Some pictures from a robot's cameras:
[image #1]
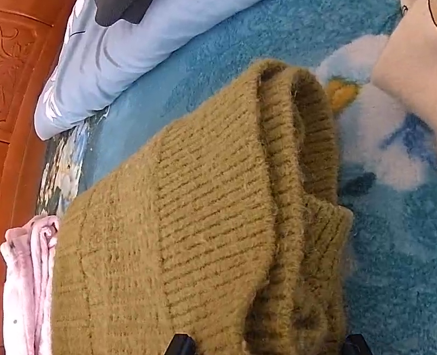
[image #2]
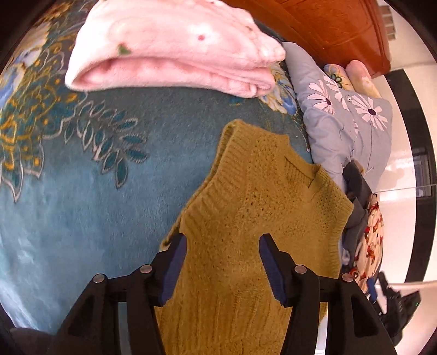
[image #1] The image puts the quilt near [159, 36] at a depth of 29.0cm.
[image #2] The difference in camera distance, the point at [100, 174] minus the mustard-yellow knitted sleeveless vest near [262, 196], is -10.5cm.
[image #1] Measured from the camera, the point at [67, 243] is 24.9cm away.
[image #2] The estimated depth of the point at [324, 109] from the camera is 32.8cm.
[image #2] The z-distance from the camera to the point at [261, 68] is 19.3cm.
